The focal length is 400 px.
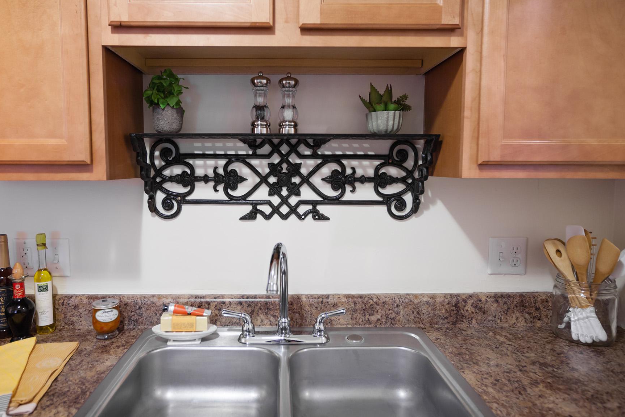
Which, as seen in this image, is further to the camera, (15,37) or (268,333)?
(268,333)

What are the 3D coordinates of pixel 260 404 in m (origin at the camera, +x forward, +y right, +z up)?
(1.13, -0.15, -0.55)

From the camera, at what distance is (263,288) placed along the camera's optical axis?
4.28ft

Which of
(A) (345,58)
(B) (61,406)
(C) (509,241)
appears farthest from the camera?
(C) (509,241)

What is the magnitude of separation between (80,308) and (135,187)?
0.42 meters

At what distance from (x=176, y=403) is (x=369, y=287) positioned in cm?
68

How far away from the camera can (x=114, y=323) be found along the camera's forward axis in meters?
1.16

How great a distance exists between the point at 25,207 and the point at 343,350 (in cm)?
109

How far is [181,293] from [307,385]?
19.4 inches

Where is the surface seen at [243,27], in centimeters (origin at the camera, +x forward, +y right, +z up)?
(92, -17, 43)

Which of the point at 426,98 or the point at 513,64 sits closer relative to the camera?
the point at 513,64

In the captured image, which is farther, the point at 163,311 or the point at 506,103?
the point at 163,311

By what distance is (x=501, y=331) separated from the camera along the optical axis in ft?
4.20

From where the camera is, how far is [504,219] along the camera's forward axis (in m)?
1.34

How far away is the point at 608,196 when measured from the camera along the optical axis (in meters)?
1.35

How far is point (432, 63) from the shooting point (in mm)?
1123

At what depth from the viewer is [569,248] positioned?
1.19 metres

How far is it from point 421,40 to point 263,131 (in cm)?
49

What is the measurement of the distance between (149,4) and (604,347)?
150 centimetres

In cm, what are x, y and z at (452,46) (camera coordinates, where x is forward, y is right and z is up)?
(96, 34, 39)

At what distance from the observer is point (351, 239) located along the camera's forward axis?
1.31 metres

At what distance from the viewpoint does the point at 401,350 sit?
1.18 metres

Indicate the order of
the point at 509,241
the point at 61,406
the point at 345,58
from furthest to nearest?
the point at 509,241 > the point at 345,58 > the point at 61,406
